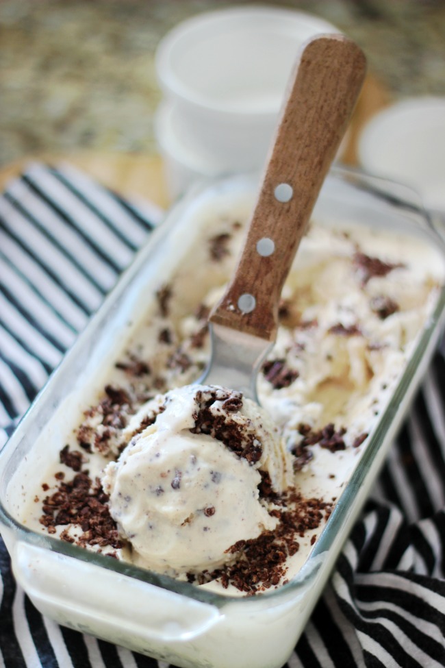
Input: I need the width of the vanilla ice cream scoop @ (195, 477). Tell me briefly.
Output: 6.1 cm
Input: What is the depth value of the vanilla ice cream scoop @ (195, 477)? Tell me briefly.
Output: About 38.4 cm.
